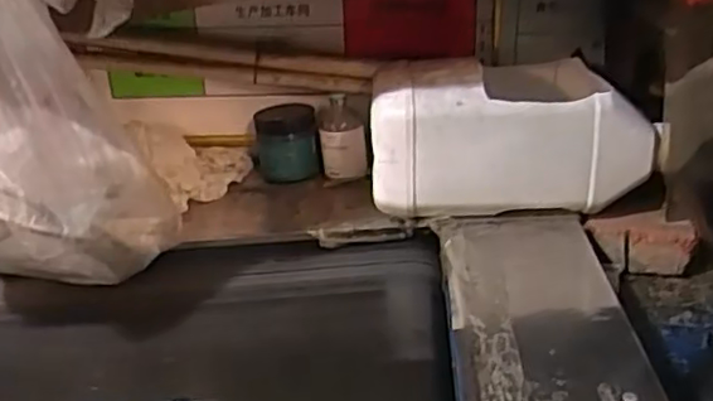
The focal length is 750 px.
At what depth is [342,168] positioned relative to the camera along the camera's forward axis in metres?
0.86

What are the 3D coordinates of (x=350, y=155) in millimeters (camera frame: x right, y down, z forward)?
(-6, -51, 855)

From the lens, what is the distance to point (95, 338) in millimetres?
654

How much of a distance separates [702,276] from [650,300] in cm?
6.2

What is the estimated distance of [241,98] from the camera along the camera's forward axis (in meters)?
0.93

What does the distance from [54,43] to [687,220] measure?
0.59m

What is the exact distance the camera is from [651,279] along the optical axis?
0.72 metres

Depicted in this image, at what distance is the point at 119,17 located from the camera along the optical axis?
0.57m

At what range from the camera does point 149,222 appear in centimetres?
65.5

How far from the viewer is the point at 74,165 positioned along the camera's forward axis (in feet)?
2.04

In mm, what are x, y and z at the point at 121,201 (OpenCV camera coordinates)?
(-199, 1, 636)

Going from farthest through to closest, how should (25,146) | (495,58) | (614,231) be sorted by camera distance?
(495,58)
(614,231)
(25,146)

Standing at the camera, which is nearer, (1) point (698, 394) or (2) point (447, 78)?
(1) point (698, 394)

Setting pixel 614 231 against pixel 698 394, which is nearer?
pixel 698 394

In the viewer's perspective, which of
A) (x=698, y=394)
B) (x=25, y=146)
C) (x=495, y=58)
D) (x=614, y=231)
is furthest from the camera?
(x=495, y=58)

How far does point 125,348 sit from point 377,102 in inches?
12.42

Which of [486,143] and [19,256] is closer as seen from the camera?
[19,256]

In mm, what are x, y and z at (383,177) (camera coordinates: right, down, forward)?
(26, -22, 716)

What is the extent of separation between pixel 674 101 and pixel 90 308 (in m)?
0.58

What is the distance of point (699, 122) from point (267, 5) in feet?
1.59

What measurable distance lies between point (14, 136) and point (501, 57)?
55.4 cm

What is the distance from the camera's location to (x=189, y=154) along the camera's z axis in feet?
3.01

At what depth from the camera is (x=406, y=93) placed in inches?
27.84
